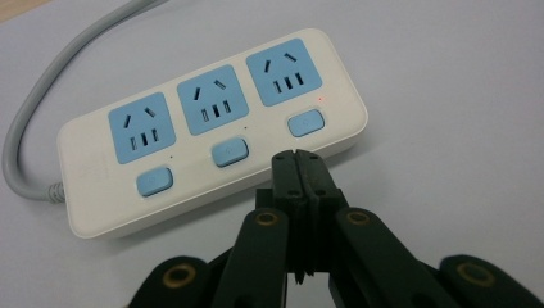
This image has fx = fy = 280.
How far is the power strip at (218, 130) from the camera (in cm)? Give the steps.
Actual size ≈ 16.3 cm
Endpoints: (66, 190), (349, 79)
Apparent size = √((349 − 66)² + (190 − 79)²) = 304 px
Distance = focal length × actual size / apparent size = 280 × 16.3 / 304 = 15.0 cm
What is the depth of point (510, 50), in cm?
17.7
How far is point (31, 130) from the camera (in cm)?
19.5
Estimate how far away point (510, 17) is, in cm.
18.3
